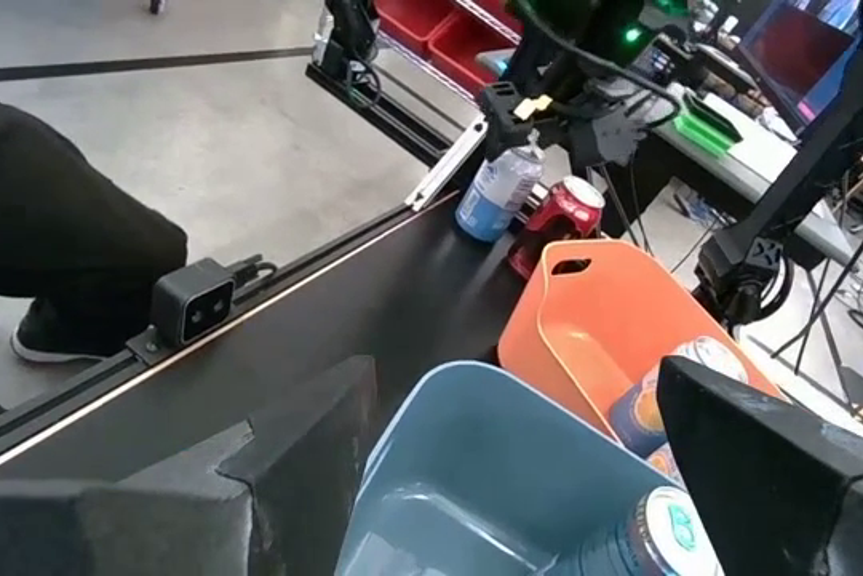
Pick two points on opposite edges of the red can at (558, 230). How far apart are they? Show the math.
Physical span: about 12.7 cm
Edge pixels: (527, 277), (590, 184)
Apparent span = sqrt((590 - 527)^2 + (277 - 184)^2) = 112 px
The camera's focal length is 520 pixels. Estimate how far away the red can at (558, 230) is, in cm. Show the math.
Distance from the camera = focal length * physical span / apparent span = 520 * 12.7 / 112 = 59.0 cm
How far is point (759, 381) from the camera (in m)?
0.467
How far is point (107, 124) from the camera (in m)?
1.673
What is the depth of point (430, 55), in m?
2.407
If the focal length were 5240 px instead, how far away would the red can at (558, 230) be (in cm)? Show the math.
Distance from the camera = focal length * physical span / apparent span = 5240 * 12.7 / 112 = 594.2 cm
